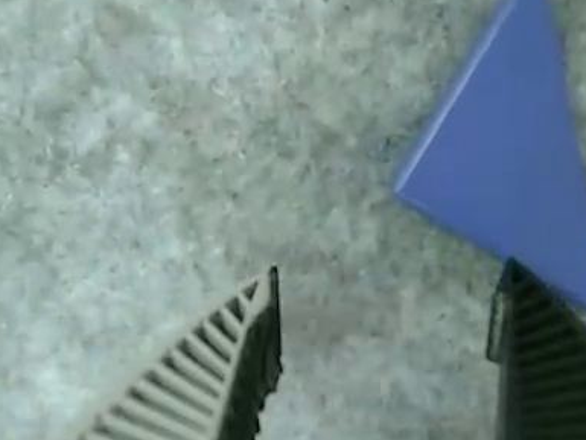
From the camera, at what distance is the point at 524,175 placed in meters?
0.120

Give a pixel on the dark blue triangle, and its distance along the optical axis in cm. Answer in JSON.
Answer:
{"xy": [510, 163], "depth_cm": 12.0}

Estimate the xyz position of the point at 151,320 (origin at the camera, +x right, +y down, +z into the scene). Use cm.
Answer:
(-2.6, 1.9, 13.3)

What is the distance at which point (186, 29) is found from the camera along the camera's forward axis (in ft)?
0.413

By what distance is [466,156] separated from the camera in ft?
0.392

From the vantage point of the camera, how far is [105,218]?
0.130 m

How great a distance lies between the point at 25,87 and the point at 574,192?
10.0 cm

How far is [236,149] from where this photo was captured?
5.07 inches

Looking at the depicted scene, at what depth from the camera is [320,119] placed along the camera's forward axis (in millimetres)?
128

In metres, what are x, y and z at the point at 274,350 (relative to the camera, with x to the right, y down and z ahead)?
(-0.003, 0.022, 0.115)

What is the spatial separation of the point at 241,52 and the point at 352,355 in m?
0.061

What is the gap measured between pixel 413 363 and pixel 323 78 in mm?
58

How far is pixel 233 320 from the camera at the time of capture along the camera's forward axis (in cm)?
10.8

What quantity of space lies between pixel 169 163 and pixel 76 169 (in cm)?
1.6

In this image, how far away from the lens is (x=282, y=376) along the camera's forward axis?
0.135m
